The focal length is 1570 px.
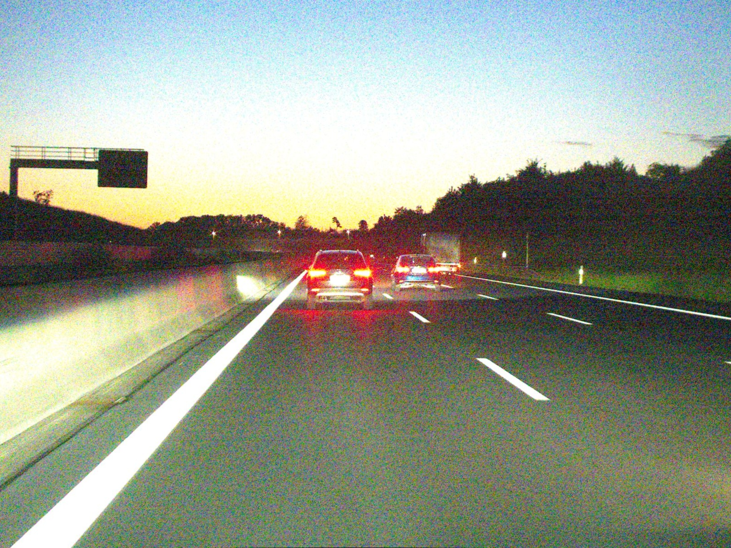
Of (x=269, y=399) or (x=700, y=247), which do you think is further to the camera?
(x=700, y=247)

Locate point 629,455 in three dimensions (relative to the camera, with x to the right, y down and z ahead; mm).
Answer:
(2010, 1369, 11935)

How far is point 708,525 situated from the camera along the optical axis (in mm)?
8845

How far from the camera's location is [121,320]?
1991cm

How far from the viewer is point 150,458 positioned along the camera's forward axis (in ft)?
37.5

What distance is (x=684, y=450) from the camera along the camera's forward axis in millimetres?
12095

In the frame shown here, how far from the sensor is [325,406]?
15502 millimetres

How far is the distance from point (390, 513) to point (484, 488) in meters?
1.14

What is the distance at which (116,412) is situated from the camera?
1487 cm

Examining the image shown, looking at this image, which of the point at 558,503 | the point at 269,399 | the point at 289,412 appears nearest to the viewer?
the point at 558,503

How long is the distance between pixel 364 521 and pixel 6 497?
7.64ft

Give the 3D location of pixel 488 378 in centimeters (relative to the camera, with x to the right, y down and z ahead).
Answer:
(149, 126, 1897)

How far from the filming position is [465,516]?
913 centimetres

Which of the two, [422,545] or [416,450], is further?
[416,450]

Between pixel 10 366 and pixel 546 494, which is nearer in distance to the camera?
pixel 546 494

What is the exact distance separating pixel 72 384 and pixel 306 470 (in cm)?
505

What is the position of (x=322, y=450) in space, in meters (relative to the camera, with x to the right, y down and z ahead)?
(-0.33, 1.36, 12.14)

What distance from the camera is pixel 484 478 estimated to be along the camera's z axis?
10789 millimetres

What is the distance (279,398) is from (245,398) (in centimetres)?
36

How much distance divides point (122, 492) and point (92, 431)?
343 centimetres

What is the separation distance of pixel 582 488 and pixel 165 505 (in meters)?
2.71

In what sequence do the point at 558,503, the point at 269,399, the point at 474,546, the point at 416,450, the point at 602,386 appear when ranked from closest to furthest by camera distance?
the point at 474,546 < the point at 558,503 < the point at 416,450 < the point at 269,399 < the point at 602,386

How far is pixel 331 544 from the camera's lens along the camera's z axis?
26.8 ft
